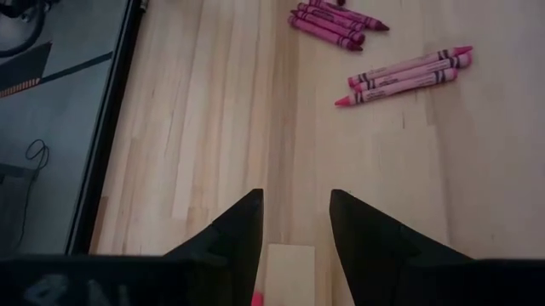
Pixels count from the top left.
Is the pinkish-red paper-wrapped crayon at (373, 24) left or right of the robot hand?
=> Right
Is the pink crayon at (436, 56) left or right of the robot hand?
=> Right
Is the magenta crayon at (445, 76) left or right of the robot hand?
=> Right
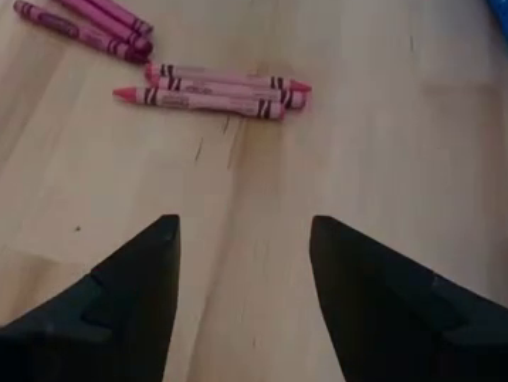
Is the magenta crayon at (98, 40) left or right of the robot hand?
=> Left
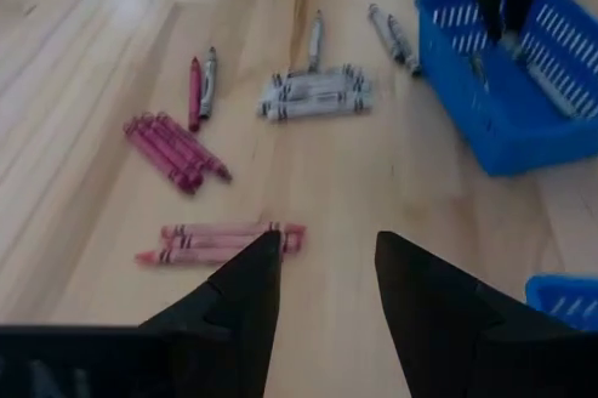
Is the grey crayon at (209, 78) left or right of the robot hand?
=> Left
